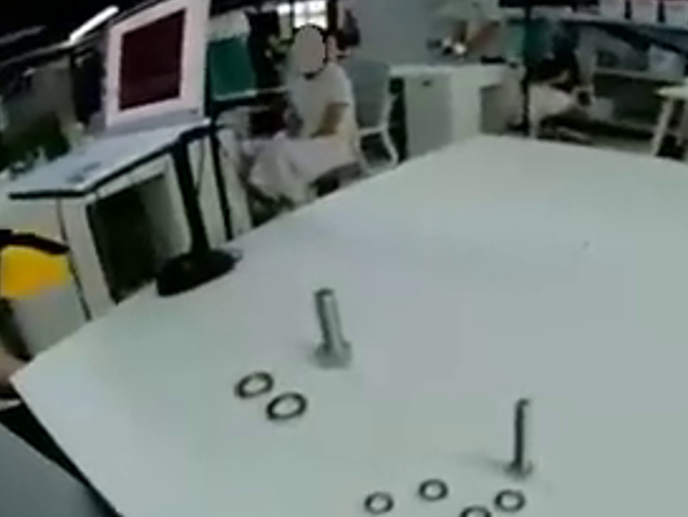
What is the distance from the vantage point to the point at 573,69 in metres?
4.332

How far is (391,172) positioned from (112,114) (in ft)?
1.959

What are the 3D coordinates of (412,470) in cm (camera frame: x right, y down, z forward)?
(4.4, 14.4, 34.3)

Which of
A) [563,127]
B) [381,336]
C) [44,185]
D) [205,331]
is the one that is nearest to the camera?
[381,336]

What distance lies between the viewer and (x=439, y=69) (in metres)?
3.797

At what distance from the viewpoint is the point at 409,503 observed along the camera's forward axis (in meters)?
0.316

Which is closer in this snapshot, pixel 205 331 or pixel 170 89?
pixel 205 331

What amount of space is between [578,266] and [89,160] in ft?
2.544

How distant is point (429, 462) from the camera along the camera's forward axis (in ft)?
1.139

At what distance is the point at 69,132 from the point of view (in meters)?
3.034

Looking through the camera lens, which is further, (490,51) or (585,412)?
(490,51)

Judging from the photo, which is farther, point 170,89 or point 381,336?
point 170,89

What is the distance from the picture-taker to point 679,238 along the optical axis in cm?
64.3

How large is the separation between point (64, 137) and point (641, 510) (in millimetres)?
3501

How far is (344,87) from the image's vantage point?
2545 millimetres

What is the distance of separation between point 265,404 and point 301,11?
5944 mm

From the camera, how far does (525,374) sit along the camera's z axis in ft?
1.373

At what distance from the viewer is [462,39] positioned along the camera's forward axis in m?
5.234

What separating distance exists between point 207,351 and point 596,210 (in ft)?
1.974

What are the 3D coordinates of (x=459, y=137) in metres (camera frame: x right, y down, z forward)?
(0.826, -0.917, 3.856)

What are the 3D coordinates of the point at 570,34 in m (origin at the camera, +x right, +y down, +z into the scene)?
(2.368, -2.642, 5.284)

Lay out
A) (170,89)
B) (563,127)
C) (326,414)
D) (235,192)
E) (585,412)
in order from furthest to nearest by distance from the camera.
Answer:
(563,127) > (235,192) > (170,89) > (326,414) > (585,412)

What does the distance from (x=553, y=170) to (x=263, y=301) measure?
66.6 centimetres
